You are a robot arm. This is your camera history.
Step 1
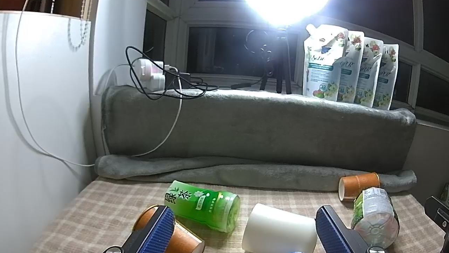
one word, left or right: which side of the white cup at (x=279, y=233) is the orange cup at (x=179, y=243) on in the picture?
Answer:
left
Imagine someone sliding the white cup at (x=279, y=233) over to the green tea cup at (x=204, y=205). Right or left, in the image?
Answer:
left
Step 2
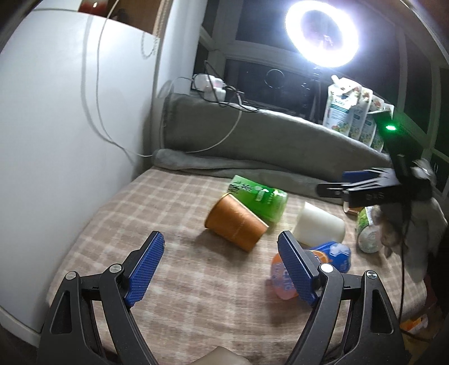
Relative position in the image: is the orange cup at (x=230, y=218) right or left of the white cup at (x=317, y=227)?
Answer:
left
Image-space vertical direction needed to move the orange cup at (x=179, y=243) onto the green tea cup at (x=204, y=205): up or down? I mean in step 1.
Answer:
up
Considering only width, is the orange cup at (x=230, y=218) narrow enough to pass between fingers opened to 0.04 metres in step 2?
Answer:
no
